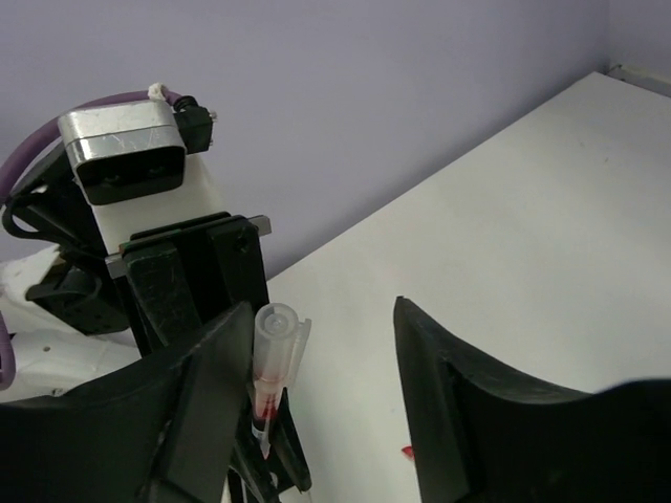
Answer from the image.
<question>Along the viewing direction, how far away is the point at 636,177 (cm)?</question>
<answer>54.5</answer>
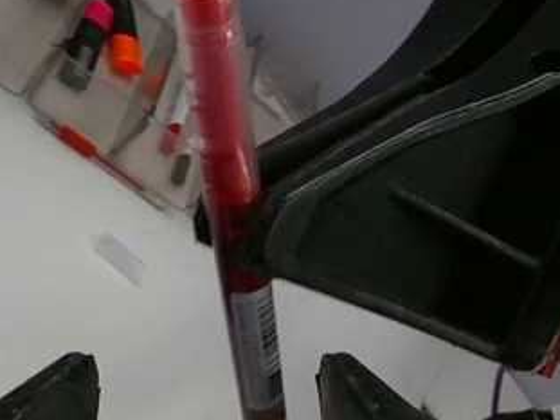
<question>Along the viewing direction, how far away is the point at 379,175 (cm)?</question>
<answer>13.6</answer>
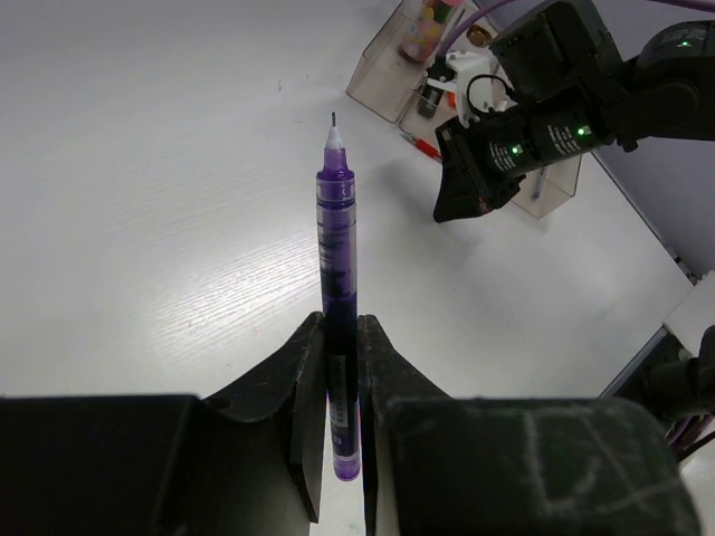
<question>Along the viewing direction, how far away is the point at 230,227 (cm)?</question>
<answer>42.0</answer>
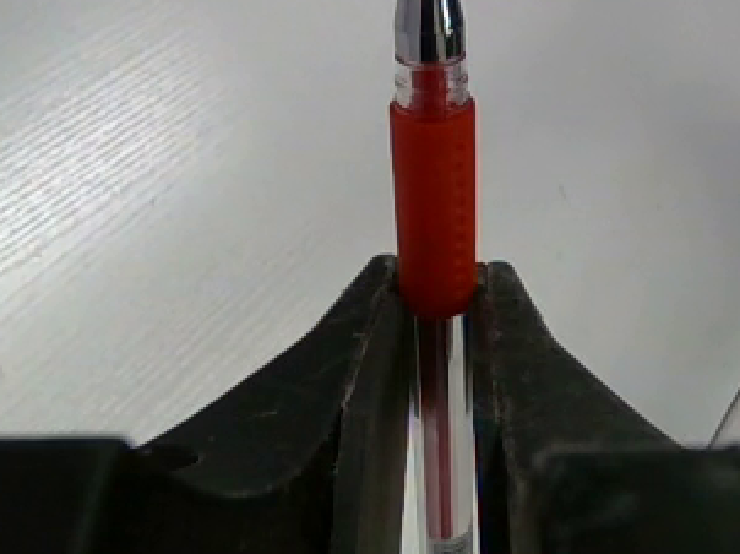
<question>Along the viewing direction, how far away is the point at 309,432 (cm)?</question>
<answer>8.4</answer>
